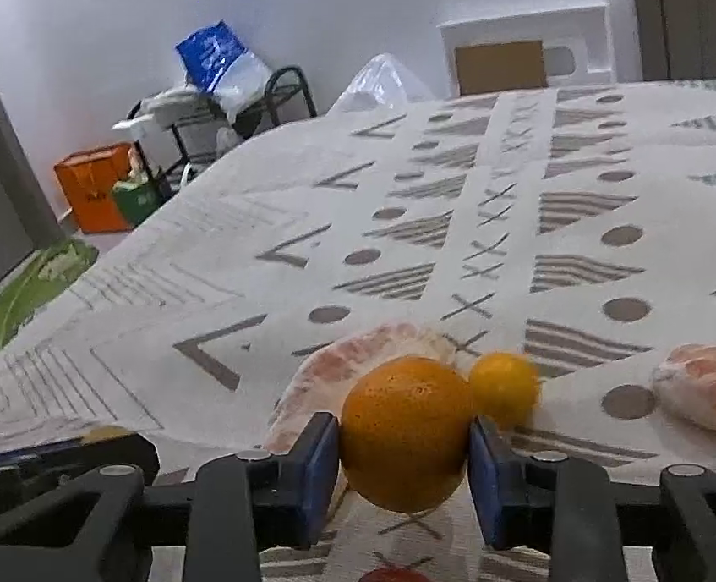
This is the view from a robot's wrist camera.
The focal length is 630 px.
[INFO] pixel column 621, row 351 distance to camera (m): 0.213
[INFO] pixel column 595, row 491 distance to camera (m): 0.083
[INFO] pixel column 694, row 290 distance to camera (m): 0.222
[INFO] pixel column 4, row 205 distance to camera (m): 2.469
